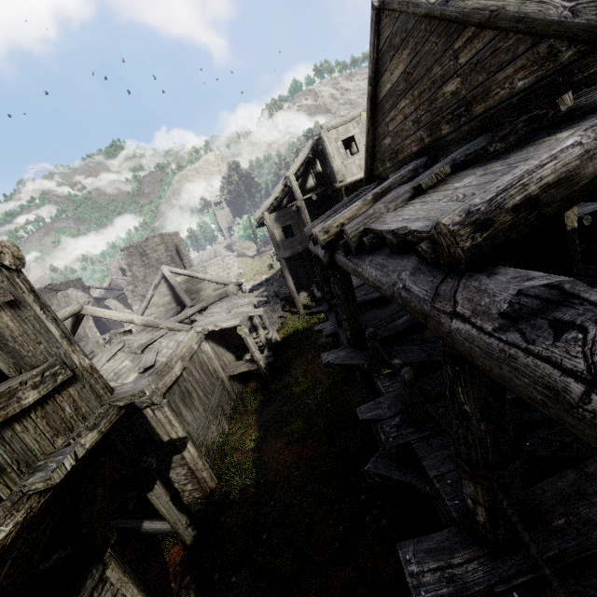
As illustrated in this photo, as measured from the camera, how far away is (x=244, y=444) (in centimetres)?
1155

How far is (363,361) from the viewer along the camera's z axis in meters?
5.81

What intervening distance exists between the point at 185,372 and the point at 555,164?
1295cm

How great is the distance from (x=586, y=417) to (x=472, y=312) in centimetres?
77

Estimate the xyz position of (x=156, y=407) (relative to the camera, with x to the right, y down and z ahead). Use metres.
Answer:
(-4.77, 3.65, 10.02)

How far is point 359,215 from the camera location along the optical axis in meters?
5.84

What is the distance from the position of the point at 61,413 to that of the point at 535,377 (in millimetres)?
5074

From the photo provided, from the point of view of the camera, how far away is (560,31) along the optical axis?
2.82 m

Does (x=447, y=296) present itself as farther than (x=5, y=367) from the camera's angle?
No

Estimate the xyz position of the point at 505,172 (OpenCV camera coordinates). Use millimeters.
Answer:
(1845, -1129, 2666)

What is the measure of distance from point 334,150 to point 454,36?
12.4 m

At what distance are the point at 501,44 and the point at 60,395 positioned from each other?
7058 mm

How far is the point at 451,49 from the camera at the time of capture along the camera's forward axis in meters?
4.27

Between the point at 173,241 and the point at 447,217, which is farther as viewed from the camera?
the point at 173,241

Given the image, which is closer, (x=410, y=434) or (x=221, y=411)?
(x=410, y=434)

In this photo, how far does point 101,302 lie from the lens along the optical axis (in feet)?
141

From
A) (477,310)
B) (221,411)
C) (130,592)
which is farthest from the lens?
(221,411)

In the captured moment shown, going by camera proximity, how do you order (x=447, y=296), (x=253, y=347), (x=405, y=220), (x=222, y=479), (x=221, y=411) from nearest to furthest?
(x=447, y=296)
(x=405, y=220)
(x=222, y=479)
(x=221, y=411)
(x=253, y=347)

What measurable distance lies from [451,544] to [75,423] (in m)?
4.64

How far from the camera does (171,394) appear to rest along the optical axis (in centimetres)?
1109

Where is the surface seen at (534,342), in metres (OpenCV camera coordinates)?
(1.03, 0.19, 1.30)

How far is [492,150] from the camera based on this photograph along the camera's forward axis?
130 inches

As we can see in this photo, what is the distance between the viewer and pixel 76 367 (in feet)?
14.6
